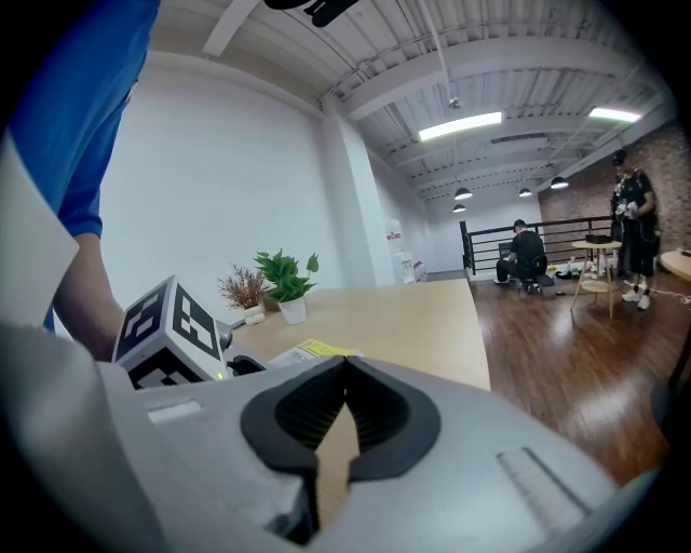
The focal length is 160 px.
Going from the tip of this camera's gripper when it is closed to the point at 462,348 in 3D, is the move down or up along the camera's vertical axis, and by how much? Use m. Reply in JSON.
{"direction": "down", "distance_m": 0.083}

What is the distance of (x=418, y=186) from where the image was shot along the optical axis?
4.29 meters

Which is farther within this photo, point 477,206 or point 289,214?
point 477,206

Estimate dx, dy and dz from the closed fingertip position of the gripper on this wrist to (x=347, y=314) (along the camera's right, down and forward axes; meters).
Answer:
(0.003, 0.088, 0.485)

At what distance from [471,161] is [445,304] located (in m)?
5.21

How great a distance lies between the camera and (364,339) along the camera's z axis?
386 millimetres

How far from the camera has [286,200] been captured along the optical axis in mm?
1120

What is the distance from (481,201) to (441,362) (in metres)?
6.12

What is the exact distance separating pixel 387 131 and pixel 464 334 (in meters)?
3.35

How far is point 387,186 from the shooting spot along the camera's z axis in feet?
9.85

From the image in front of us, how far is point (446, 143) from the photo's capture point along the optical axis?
2.37 meters

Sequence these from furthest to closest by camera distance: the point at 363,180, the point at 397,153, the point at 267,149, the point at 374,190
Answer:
the point at 397,153
the point at 374,190
the point at 363,180
the point at 267,149

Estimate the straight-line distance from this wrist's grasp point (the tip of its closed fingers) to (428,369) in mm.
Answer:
216

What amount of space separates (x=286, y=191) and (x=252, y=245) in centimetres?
52.7

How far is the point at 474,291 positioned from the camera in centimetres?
231.3

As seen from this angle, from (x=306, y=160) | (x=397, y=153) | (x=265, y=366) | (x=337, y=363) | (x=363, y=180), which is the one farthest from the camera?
(x=397, y=153)

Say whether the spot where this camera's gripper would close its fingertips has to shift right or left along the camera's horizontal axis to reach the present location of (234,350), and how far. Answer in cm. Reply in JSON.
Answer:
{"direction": "left", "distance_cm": 13.3}

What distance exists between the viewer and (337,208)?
5.153 feet

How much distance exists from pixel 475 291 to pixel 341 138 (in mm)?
2887

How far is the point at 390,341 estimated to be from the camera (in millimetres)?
350

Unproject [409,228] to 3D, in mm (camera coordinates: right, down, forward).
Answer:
(1488, -1170, 3730)

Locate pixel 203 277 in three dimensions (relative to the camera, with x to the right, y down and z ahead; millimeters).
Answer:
(-729, 2, 664)

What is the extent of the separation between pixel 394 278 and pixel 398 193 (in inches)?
96.24

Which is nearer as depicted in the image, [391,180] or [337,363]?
[337,363]

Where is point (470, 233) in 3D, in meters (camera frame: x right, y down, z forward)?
(2.470, -0.870, 2.804)

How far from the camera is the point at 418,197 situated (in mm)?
4968

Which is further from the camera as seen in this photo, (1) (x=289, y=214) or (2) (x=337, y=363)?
(1) (x=289, y=214)
